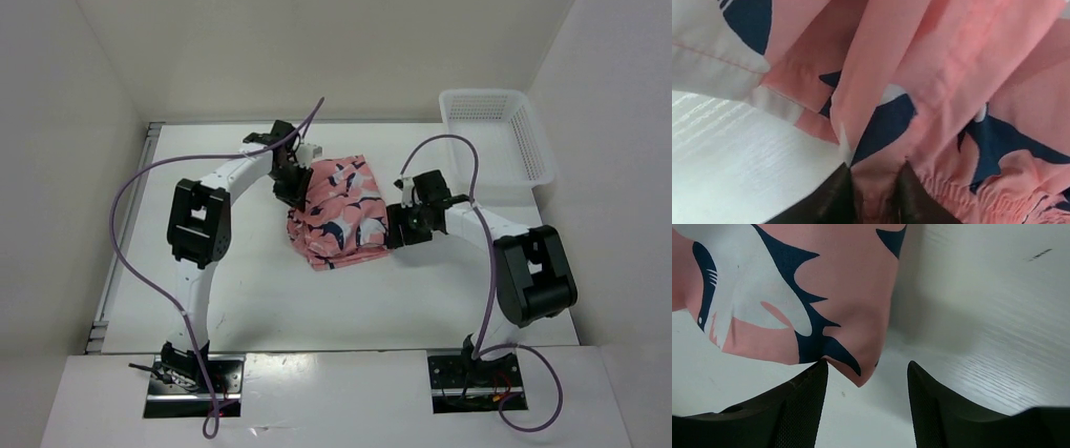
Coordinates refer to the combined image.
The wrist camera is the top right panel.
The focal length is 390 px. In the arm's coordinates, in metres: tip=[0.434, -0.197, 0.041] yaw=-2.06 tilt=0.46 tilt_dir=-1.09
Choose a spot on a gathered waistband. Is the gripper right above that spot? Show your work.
Gathered waistband: pixel (874, 196)
Where the gripper would land: (874, 166)
Offset right in the picture ≈ -0.005 m
Offset up in the picture ≈ 0.001 m
Picture right, in the arm's axes = (cos(yaw), sin(yaw)) = (cos(-2.06), sin(-2.06)) = (-0.470, -0.883)
Picture up, in the arm's axes = (-sin(yaw), cos(yaw)) = (0.883, -0.470)
Move = offset right × picture right + offset up × picture up = -0.005 × (-0.470, -0.883) + 0.001 × (0.883, -0.470) = (0.003, 0.004) m
New position = tip + move = (0.434, -0.197) + (0.003, 0.004) = (0.437, -0.193) m
Distance to move = √(0.003² + 0.004²) = 0.005 m
Lined up (within 0.02 m)? 0.005 < 0.02, so yes
